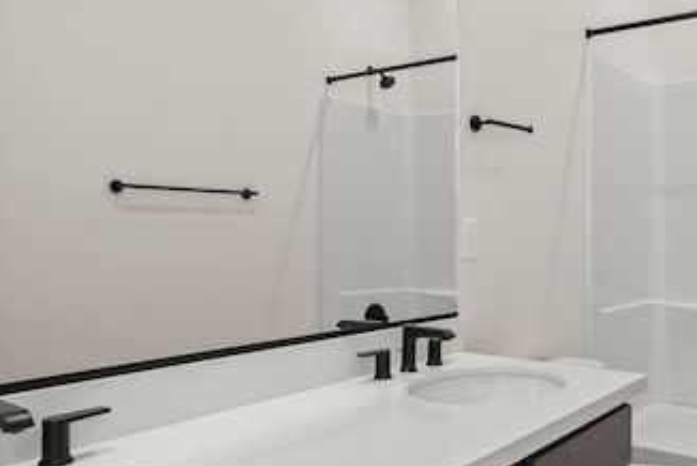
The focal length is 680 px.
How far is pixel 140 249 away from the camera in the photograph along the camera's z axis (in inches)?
48.6

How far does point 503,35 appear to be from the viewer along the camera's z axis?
2.12m

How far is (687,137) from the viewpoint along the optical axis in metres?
3.02

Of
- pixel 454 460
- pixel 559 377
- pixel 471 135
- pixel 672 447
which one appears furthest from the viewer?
pixel 672 447

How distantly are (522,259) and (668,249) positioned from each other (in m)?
1.29

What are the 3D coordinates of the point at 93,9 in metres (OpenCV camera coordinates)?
(-0.39, -0.36, 1.18)

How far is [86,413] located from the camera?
1069 millimetres

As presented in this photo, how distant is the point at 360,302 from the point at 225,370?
41cm

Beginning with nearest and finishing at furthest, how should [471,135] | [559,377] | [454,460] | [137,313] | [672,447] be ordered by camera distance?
[454,460]
[137,313]
[559,377]
[471,135]
[672,447]

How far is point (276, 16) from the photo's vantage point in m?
1.44

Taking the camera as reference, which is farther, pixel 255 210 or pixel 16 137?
pixel 255 210

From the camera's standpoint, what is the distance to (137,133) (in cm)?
123

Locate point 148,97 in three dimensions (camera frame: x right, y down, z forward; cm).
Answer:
(-33, -23, 124)

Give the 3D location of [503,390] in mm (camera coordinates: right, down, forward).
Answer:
(387, 390, 1653)

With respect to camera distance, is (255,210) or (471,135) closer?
(255,210)

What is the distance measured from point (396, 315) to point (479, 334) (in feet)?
1.27

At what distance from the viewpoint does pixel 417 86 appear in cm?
180

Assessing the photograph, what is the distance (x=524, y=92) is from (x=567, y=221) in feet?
1.79

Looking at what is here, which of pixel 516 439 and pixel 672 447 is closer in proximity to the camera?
pixel 516 439

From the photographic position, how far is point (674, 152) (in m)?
3.07

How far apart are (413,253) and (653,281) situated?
72.3 inches

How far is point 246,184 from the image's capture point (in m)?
1.38

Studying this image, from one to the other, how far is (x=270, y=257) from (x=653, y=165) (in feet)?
7.78
